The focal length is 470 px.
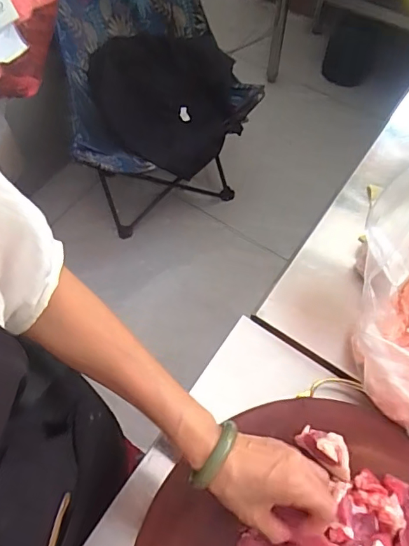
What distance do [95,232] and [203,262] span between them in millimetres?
401

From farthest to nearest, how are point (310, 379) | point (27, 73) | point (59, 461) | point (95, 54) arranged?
point (95, 54), point (27, 73), point (310, 379), point (59, 461)

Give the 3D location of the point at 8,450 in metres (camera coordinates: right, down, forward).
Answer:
(-0.155, 0.139, 0.379)

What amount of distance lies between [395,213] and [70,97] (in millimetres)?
1053

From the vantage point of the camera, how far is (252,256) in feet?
5.589

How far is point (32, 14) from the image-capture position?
1.090 metres

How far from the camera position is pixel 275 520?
453mm

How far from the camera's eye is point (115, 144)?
1.351 meters

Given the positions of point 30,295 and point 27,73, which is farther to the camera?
point 27,73

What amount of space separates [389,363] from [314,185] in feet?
5.165

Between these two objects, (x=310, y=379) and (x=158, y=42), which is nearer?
(x=310, y=379)

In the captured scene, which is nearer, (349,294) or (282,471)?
(282,471)

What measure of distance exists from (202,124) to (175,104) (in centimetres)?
11.6

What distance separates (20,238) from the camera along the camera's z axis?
0.330 meters

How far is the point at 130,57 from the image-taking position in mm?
1453

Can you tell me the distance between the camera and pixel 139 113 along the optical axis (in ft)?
4.807

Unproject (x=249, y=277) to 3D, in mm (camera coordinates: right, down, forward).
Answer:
(156, 12, 1673)

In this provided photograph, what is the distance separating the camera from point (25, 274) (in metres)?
0.343

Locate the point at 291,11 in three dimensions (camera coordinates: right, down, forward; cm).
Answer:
(39.5, -117.9, 202.2)

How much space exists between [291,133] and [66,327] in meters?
1.795

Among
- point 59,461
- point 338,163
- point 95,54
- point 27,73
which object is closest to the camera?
point 59,461

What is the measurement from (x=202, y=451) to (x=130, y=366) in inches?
3.86

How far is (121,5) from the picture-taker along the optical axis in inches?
55.20
